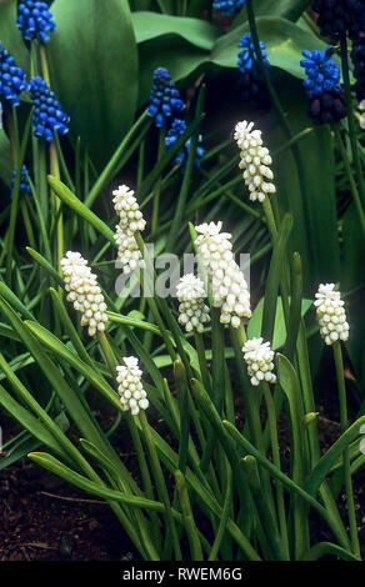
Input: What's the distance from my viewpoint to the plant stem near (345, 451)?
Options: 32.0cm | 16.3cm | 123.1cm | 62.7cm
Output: 62.7cm
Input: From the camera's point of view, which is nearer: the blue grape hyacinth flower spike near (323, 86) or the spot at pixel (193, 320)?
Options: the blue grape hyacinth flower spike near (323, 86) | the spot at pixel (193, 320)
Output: the spot at pixel (193, 320)
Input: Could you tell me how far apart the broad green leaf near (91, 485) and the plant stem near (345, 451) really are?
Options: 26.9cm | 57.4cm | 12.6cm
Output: 12.6cm
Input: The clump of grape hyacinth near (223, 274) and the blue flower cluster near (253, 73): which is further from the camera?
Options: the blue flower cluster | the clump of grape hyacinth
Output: the blue flower cluster
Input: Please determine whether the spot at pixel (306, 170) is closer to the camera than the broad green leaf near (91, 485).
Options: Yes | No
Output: No
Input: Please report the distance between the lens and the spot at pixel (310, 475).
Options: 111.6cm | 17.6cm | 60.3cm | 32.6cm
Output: 60.3cm
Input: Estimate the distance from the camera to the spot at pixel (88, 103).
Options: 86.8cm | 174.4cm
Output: 86.8cm
